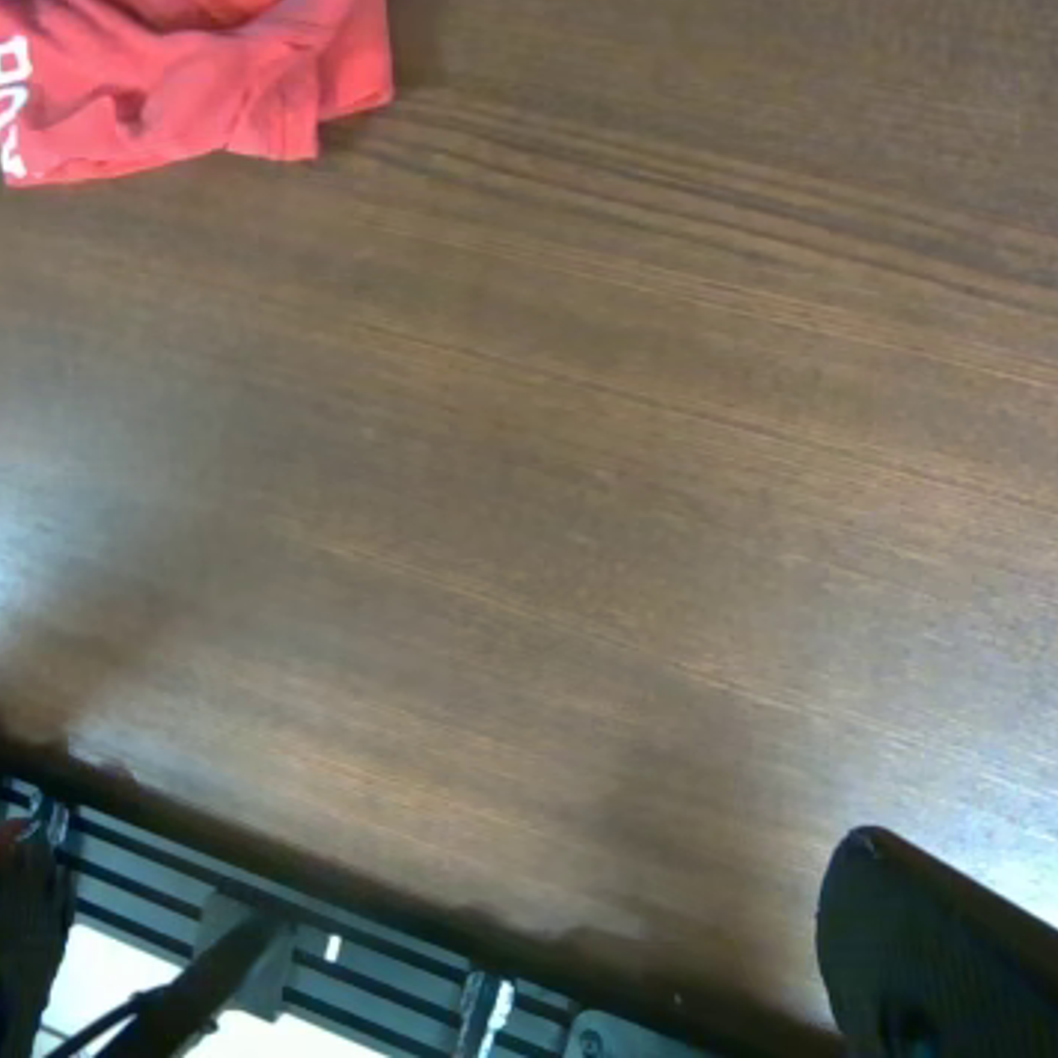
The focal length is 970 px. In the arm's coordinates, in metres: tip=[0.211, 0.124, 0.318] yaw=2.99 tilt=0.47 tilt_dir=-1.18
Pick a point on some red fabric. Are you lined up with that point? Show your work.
Red fabric: at (141, 75)
Where the gripper would land: (638, 583)
Offset right in the image ≈ -0.221 m
Offset up in the image ≈ 0.225 m
Image right, in the arm's axes = (cos(yaw), sin(yaw)) = (cos(2.99), sin(2.99)) = (-0.989, 0.151)
Image up, in the arm's axes = (-sin(yaw), cos(yaw)) = (-0.151, -0.989)
Move = offset right × image right + offset up × image up = -0.221 × (-0.989, 0.151) + 0.225 × (-0.151, -0.989) = (0.185, -0.256) m
Goal = tip + move = (0.211, 0.124) + (0.185, -0.256) = (0.396, -0.132) m
Length of the move = √(0.185² + (-0.256)²) = 0.316 m
Lined up (within 0.02 m)? 0.316 ≥ 0.02, so no
